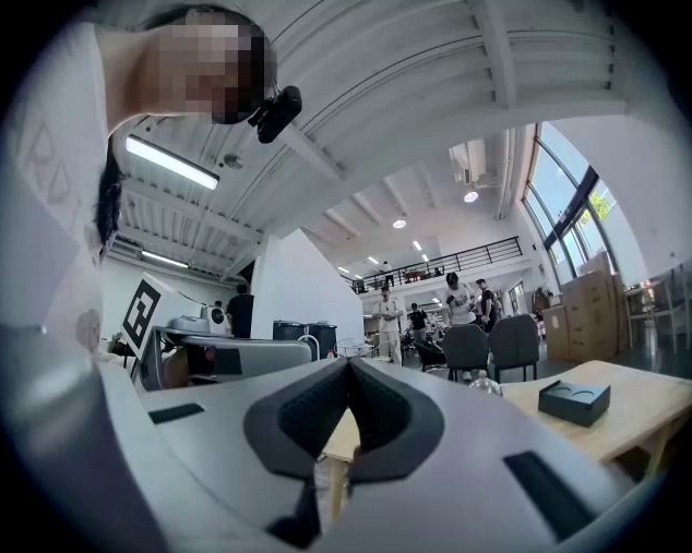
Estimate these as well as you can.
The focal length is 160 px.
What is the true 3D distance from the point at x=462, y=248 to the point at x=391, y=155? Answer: ~6.19 m
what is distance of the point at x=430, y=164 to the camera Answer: ~4.31 m
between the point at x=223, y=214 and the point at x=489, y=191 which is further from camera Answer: the point at x=489, y=191
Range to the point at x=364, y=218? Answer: ~6.92 m
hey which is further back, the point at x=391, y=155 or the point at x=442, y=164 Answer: the point at x=442, y=164
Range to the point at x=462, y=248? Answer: ~5.88 m
